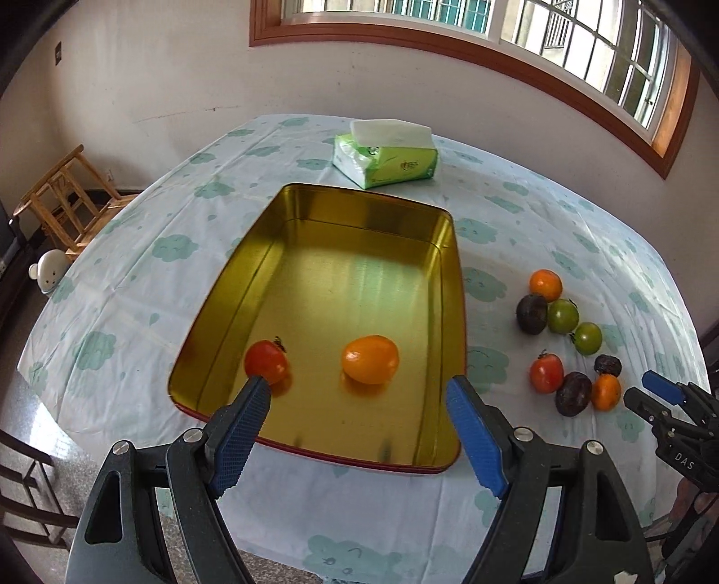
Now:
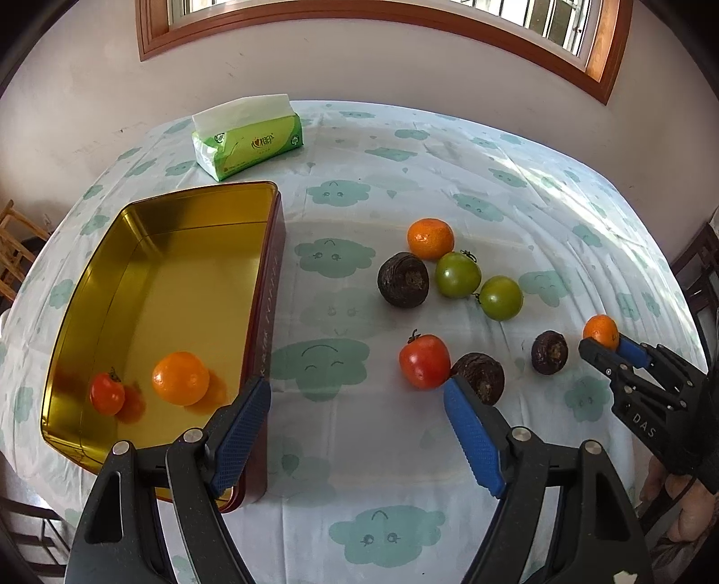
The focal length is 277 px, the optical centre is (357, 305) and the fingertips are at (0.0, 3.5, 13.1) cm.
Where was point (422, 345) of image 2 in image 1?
[549, 361]
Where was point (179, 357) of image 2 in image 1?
[377, 341]
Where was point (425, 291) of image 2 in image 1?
[544, 324]
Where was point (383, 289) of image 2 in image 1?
[522, 317]
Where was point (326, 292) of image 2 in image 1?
[477, 311]
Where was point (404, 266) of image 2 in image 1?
[538, 302]
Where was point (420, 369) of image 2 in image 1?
[546, 378]
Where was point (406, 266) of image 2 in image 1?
[539, 303]
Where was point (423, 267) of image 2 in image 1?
[546, 306]
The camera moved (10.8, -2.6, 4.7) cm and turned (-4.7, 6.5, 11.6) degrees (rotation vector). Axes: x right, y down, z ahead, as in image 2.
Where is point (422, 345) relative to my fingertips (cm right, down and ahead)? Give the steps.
Same point in image 1: (549, 361)
Lens distortion: too large to triangulate
Depth by eye ~ 16.4 cm
Right of the camera = (x - centre x) * depth / focal length = (422 - 357) * 16.4 / 277 = 3.8 cm
Down from the camera = (y - centre y) * depth / focal length = (345 - 305) * 16.4 / 277 = 2.4 cm
Offset = (right, down, depth) - fingertips = (3.8, 2.4, 16.4) - (0.0, 3.5, 13.1) = (3.8, -1.1, 3.3) cm
Between the fingers? no
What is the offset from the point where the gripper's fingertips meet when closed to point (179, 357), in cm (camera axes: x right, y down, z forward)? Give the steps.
Same point in image 1: (377, 341)
Lens distortion: too large to triangulate
Depth by eye ~ 14.5 cm
Right of the camera ~ -11.2 cm
Down from the camera ~ 3.2 cm
Offset = (right, down, depth) - fingertips = (-11.2, 3.2, 14.5) - (0.0, 3.5, 13.1) = (-11.2, -0.3, 1.4) cm
Between the fingers? no
